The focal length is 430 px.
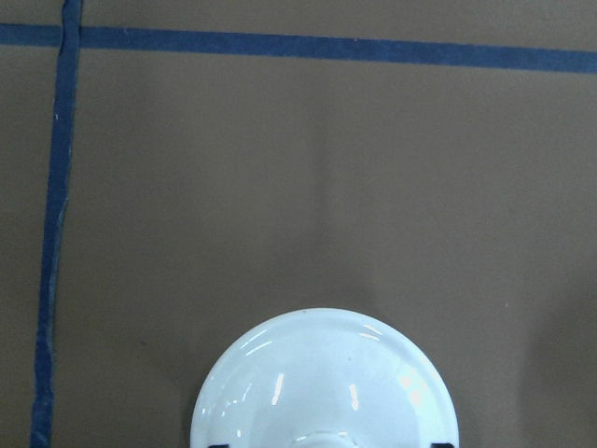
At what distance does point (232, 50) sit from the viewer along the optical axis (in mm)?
191

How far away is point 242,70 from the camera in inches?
7.51

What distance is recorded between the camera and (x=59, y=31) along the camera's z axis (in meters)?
0.194

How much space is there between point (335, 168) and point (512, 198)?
3.04 inches

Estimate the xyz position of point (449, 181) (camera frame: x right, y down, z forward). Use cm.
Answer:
(6.5, -1.9, 18.7)

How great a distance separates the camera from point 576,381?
7.30 inches

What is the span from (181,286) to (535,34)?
7.46 inches

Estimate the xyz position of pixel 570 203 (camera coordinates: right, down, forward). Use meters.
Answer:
(0.117, -0.010, 0.186)

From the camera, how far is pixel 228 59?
19.1 centimetres

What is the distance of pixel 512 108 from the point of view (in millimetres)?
187

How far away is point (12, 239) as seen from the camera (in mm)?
194

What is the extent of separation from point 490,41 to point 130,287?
19.1cm

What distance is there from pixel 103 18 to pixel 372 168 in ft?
0.452

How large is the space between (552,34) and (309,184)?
124 millimetres

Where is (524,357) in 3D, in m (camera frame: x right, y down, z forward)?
(0.098, 0.057, 0.187)

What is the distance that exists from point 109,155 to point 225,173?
0.052 meters

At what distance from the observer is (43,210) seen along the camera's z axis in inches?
7.62

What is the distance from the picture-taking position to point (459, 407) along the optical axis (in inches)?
7.39
